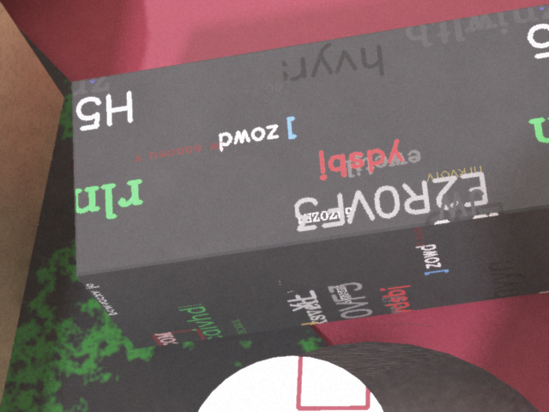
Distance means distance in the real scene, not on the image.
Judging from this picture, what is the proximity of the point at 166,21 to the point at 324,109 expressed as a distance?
5.35 inches

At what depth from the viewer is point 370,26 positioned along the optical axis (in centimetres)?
61.5

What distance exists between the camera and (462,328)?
56.0 cm

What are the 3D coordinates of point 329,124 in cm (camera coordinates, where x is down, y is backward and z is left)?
(-2.6, -51.5, -1.8)

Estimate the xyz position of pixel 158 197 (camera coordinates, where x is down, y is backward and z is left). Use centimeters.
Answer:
(-0.3, -51.7, 3.7)

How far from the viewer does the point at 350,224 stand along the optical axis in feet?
1.641

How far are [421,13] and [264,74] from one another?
0.108 m

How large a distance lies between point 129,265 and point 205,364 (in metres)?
0.074

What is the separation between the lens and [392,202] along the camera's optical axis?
0.500 metres

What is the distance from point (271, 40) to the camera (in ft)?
2.037

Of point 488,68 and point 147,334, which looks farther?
point 147,334

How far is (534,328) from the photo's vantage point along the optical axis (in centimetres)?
55.5

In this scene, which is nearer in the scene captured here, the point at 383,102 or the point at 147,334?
the point at 383,102

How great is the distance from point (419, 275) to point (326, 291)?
3.2cm

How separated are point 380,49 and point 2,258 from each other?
0.157 metres

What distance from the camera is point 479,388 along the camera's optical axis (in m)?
0.295

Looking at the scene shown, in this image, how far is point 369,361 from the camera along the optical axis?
0.960 ft

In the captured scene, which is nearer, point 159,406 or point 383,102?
point 383,102

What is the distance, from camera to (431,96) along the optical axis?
513 millimetres

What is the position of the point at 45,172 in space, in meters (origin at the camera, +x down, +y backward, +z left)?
(-0.012, -0.610, 0.086)

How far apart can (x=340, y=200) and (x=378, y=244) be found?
0.019 m
